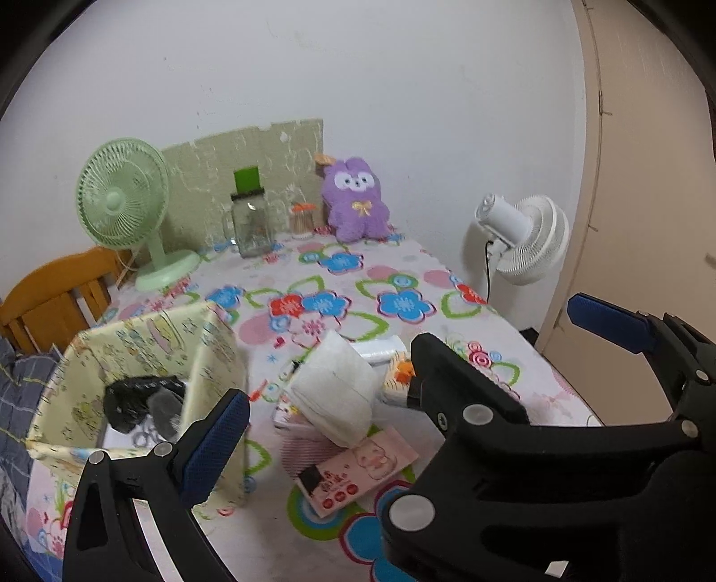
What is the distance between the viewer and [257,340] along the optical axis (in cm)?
32.4

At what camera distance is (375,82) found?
0.500m

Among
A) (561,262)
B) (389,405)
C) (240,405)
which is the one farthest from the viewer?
(561,262)

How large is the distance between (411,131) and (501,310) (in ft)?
2.737

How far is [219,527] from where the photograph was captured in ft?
0.467

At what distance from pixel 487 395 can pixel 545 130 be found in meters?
1.110

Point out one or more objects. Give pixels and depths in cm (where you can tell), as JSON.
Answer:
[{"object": "green desk fan", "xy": [123, 206]}, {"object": "small orange-lidded jar", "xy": [300, 219], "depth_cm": 57.6}, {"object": "wooden chair", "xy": [49, 295]}, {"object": "green lid", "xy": [247, 179], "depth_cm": 45.5}, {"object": "pale yellow fabric box", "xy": [147, 353], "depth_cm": 21.6}, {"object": "purple plush rabbit", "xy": [355, 197], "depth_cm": 54.7}]

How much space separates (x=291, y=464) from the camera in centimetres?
19.7

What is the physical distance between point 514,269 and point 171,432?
2.573 ft

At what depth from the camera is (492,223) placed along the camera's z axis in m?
0.639

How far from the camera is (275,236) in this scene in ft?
2.077

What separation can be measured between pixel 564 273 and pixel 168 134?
151.6cm

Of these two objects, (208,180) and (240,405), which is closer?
(240,405)

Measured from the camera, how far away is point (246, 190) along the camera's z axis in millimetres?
465

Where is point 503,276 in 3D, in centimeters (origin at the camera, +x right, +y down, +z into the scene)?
(41.7, -10.9, 72.6)

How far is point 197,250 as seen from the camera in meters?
0.609

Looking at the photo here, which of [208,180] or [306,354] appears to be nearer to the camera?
[306,354]

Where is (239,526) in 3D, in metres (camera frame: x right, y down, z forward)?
(-0.092, 0.160, 0.146)
